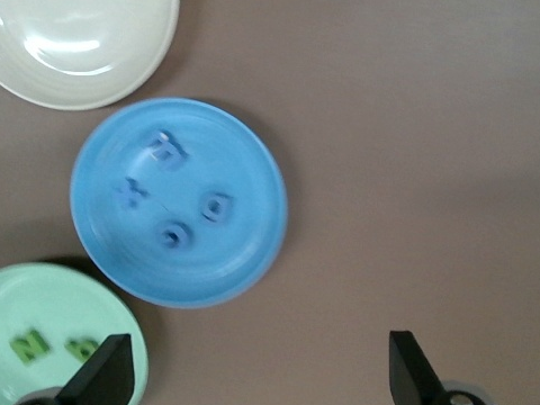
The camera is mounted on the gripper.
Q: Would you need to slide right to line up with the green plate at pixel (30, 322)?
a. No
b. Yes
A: a
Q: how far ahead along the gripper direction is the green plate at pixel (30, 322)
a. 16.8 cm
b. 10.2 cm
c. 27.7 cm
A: c
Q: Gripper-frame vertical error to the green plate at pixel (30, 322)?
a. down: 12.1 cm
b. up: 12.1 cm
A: a
